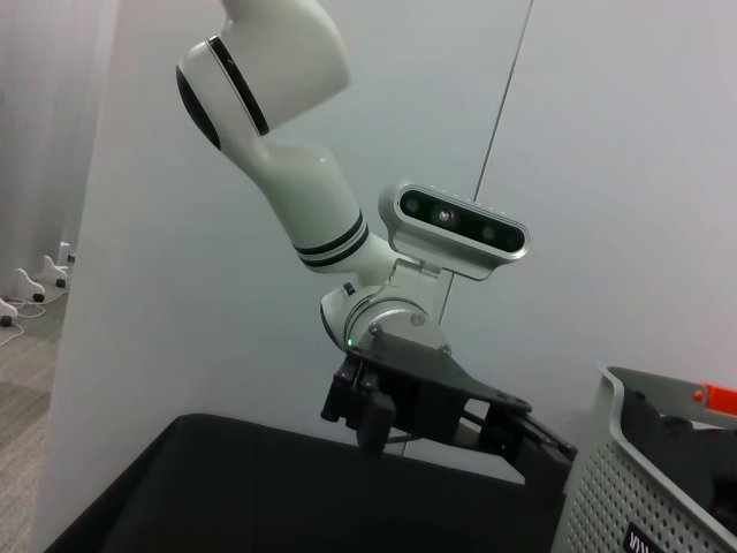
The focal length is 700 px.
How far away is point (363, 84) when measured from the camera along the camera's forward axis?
2.517 ft

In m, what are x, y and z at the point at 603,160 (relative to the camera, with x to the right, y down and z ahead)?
(0.258, -0.134, 0.797)

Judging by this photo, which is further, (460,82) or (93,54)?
(93,54)

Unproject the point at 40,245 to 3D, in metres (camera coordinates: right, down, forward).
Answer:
(-1.854, -0.181, 3.893)

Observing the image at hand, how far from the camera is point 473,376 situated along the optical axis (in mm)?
858

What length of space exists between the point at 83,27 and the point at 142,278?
3.309 metres

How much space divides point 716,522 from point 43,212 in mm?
3934

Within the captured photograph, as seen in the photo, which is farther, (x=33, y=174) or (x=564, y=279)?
(x=33, y=174)

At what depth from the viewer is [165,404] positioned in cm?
82.9

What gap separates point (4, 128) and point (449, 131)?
9.735 feet

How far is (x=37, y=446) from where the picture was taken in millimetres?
2318

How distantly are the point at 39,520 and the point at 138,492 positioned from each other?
1.083 ft

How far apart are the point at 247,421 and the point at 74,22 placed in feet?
10.755

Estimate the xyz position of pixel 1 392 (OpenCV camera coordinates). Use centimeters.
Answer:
(-139.3, 42.3, 261.9)

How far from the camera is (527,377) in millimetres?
862

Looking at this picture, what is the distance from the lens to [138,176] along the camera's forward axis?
2.511ft

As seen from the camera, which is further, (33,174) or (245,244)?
(33,174)

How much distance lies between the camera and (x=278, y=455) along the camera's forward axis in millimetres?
763

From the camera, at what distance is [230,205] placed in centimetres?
79.1

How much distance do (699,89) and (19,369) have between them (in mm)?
2815

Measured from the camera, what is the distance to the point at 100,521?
2.051 ft
